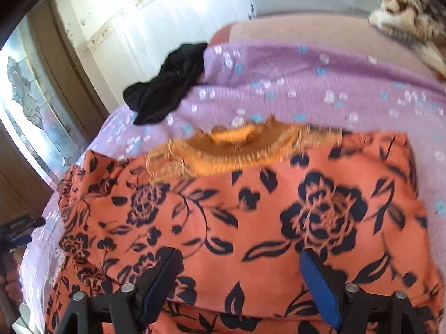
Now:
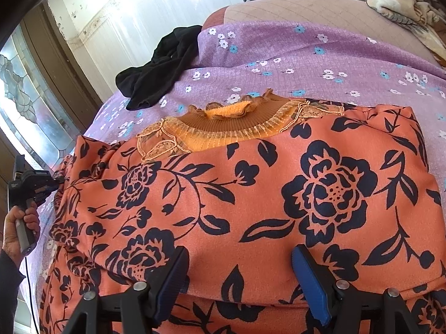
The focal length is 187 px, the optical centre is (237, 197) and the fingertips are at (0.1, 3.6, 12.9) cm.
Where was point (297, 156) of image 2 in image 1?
[295, 184]
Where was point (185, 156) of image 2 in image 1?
[192, 180]
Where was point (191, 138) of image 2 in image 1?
[198, 162]
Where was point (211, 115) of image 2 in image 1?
[217, 140]
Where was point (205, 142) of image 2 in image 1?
[211, 166]
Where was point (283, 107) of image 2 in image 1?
[284, 135]
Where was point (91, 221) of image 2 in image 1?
[102, 236]
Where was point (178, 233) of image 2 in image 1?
[187, 252]
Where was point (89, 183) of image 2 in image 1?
[99, 199]
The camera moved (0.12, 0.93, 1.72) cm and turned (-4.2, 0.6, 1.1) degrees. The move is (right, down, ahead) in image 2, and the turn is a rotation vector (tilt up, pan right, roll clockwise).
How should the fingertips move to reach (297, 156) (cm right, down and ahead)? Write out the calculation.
Match in image 1: (295, 184)
Lens distortion: too large to triangulate
Depth: about 14.9 cm
Right of the camera: about 5.0 cm
Down from the camera: about -3.5 cm
From the fingertips = (right, down, depth) - fingertips = (5.0, -3.5, 14.9) - (0.1, 3.6, 12.9) = (4.9, -7.1, 2.0) cm
Would the fingertips close on that exact spot? no
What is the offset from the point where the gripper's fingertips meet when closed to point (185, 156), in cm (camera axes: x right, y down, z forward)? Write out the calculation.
Match in image 1: (192, 180)
Lens distortion: too large to triangulate
Depth: about 18.2 cm
Right of the camera: about -5.3 cm
Down from the camera: about -4.2 cm
From the fingertips = (right, down, depth) - fingertips = (-5.3, -4.2, 18.2) - (0.1, 3.6, 12.9) = (-5.4, -7.8, 5.3) cm
Would the fingertips close on that exact spot? no
